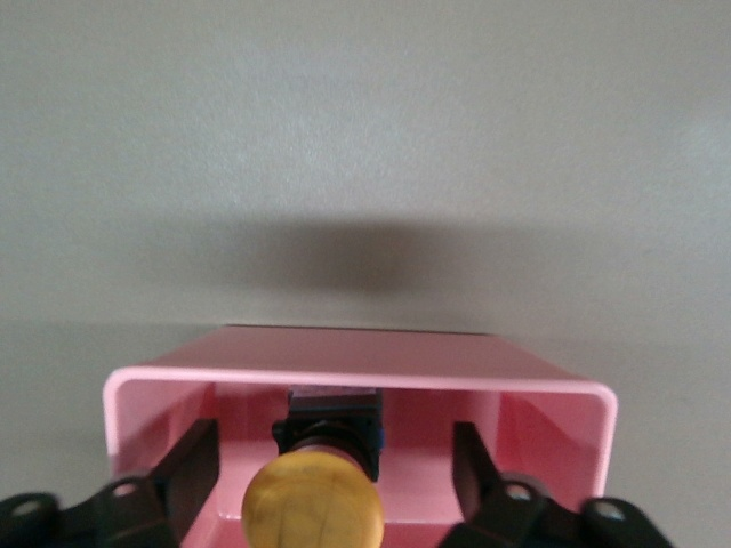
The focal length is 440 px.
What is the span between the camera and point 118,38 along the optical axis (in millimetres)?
176

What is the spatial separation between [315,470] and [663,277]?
177mm

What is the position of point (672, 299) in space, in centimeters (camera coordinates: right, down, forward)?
(14.0, 1.1, 20.2)

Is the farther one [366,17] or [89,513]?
[366,17]

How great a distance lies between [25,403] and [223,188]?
13.3 cm

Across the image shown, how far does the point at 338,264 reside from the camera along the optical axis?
193 mm

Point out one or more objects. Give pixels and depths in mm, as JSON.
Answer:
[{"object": "yellow button", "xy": [311, 508], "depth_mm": 115}]

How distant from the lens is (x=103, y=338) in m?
0.194

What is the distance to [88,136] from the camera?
0.594 feet

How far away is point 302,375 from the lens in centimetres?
12.9

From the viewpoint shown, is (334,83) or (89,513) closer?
(89,513)

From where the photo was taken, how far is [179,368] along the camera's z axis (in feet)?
0.412

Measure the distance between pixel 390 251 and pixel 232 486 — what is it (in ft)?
0.426

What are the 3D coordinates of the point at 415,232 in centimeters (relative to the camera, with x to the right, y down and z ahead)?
(2.0, -1.9, 19.2)

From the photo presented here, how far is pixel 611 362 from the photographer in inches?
8.07

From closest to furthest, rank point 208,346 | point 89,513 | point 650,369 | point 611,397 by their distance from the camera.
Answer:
point 89,513 < point 611,397 < point 208,346 < point 650,369

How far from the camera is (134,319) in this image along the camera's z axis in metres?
0.193

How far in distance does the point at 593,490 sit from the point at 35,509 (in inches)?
5.86
